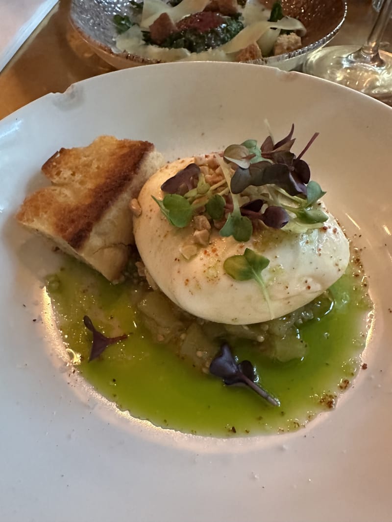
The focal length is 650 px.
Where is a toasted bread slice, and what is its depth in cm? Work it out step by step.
Pixel: (92, 200)
Opposite edges: (64, 250), (126, 140)
Size in pixels = sqrt((126 - 64)^2 + (250 - 140)^2) = 126 px
Actual size ≈ 5.8 cm
Distance = focal length * actual size / size in pixels = 650 * 5.8 / 126 = 29.9 cm
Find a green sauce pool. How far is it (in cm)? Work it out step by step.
Pixel: (195, 389)
Opposite edges: (64, 345), (352, 376)
Size in pixels = sqrt((352 - 64)^2 + (376 - 345)^2) = 290 px
Actual size ≈ 12.7 cm
Distance = focal length * actual size / size in pixels = 650 * 12.7 / 290 = 28.5 cm
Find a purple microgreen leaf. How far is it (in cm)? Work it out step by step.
Pixel: (237, 373)
Opposite edges: (215, 356), (280, 404)
Size in pixels = sqrt((280 - 215)^2 + (404 - 356)^2) = 81 px
Actual size ≈ 3.4 cm
Distance = focal length * actual size / size in pixels = 650 * 3.4 / 81 = 27.3 cm
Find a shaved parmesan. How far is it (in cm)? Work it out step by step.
Pixel: (258, 32)
Opposite edges: (219, 48), (298, 20)
Size in pixels = sqrt((298 - 219)^2 + (48 - 20)^2) = 84 px
Actual size ≈ 5.0 cm
Distance = focal length * actual size / size in pixels = 650 * 5.0 / 84 = 38.7 cm
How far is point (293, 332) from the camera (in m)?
0.29
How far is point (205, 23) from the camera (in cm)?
40.2
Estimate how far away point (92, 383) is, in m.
0.28
